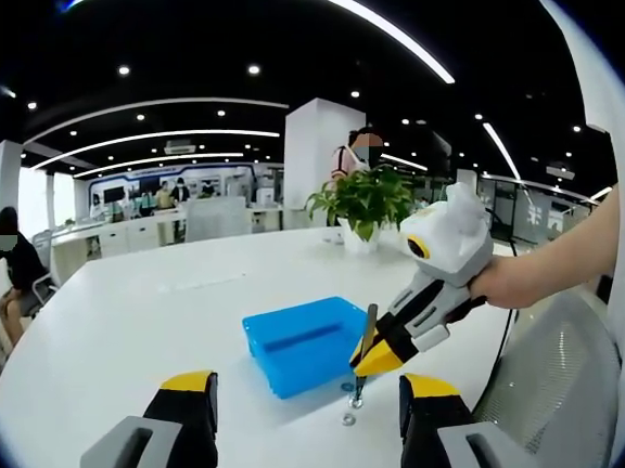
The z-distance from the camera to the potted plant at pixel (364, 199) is 72.3 cm.
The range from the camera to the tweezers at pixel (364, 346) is 20.2 cm.
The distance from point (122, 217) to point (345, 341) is 529.0 cm.
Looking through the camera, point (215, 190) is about 468.3 cm away.
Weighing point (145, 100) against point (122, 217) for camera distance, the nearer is point (145, 100).
